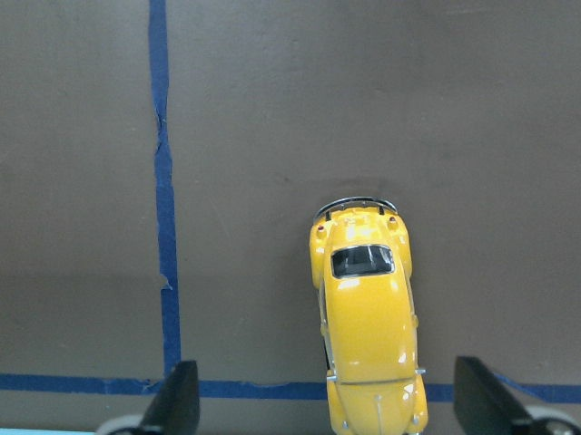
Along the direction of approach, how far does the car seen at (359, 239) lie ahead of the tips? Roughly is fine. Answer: Approximately 3 cm.
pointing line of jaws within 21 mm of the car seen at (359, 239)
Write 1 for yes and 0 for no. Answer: 0
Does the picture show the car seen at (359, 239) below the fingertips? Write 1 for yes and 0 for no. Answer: 0.
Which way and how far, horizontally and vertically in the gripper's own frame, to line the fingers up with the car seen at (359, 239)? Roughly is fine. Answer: 2 cm right and 5 cm up.
